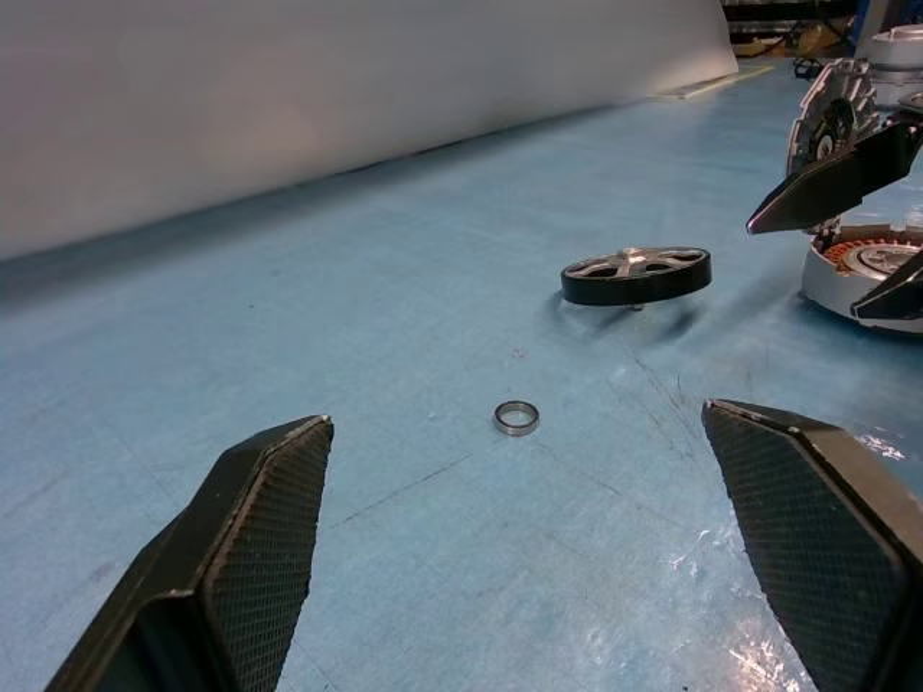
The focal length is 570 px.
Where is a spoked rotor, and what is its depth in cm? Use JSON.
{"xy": [635, 273], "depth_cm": 29.1}
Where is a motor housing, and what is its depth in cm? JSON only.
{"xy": [867, 273], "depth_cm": 28.1}
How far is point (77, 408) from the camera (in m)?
0.274
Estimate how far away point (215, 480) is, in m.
0.078
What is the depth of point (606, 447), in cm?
23.0
